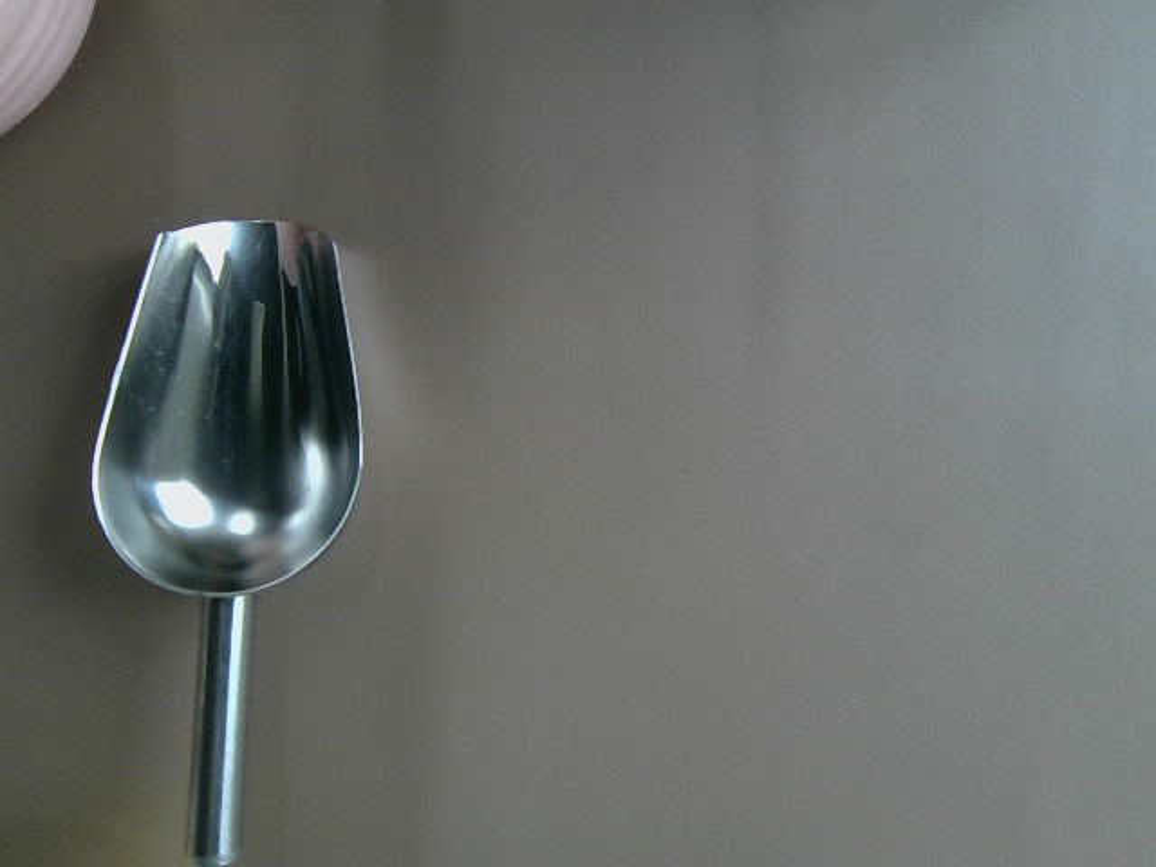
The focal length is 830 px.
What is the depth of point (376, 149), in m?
0.34
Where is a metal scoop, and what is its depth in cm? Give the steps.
Pixel: (228, 436)
Edge pixels: (92, 502), (312, 563)
Span in pixels = √((312 − 92)² + (563 − 502)²) = 228 px
Real span ≈ 8.3 cm
Distance = focal length × real span / span in pixels = 830 × 8.3 / 228 = 30.2 cm
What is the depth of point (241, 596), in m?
0.31
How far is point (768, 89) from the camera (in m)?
0.34
